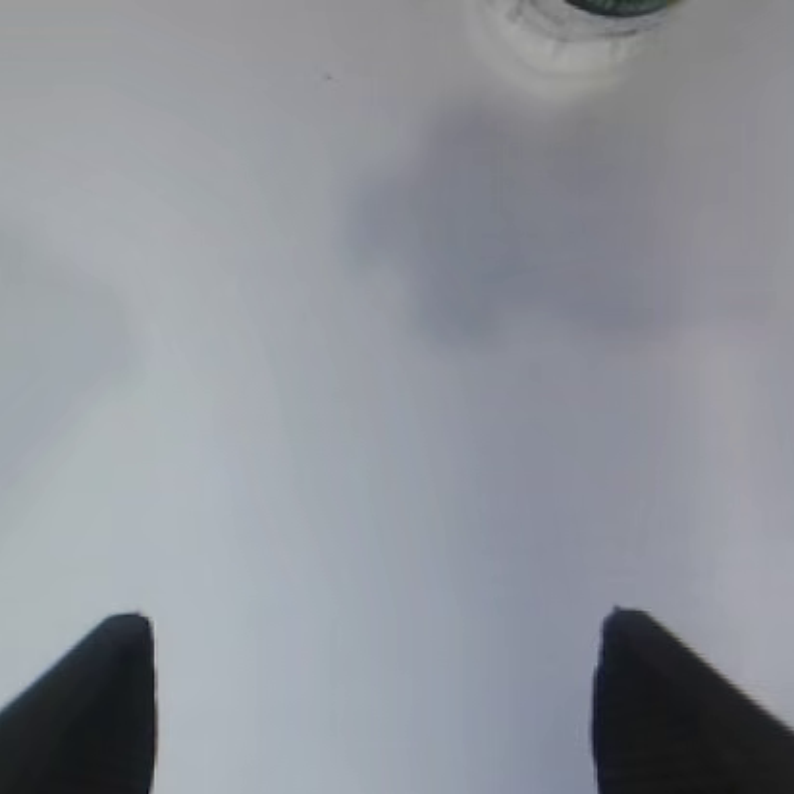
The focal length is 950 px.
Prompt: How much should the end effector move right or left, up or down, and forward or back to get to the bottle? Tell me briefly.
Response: That's 5.4 cm right, 8.0 cm up and 19.8 cm forward.

